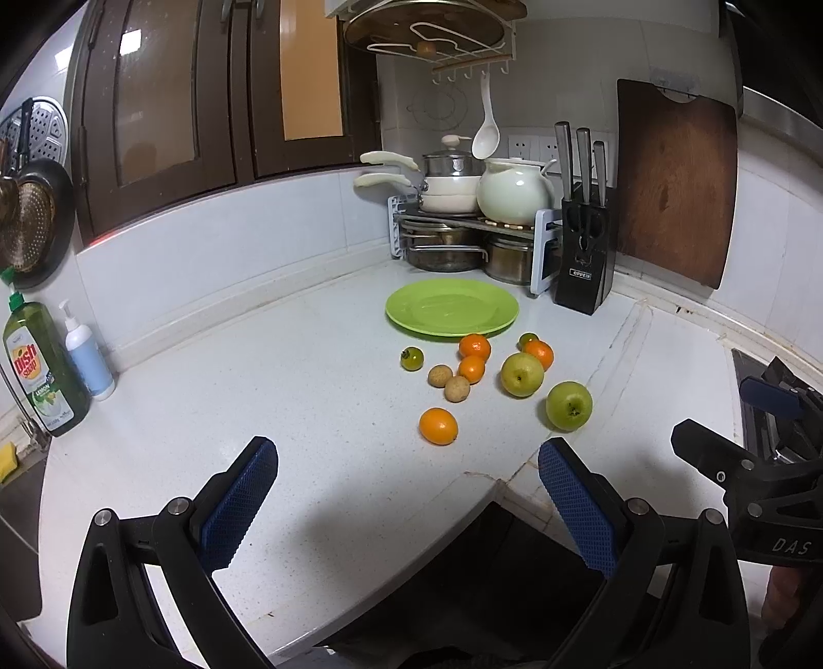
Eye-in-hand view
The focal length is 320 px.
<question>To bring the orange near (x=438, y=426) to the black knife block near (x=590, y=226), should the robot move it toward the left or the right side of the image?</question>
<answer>right</answer>
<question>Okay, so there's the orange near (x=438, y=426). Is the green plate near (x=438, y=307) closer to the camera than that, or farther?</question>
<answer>farther</answer>
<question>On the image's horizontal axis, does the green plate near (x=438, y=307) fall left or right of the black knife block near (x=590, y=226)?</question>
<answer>left</answer>
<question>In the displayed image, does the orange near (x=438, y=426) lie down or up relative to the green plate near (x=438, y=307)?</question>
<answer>down</answer>
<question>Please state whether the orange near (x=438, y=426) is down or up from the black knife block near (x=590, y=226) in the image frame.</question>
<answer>down</answer>
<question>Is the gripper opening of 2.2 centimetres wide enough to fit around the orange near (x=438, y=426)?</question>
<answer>No.</answer>
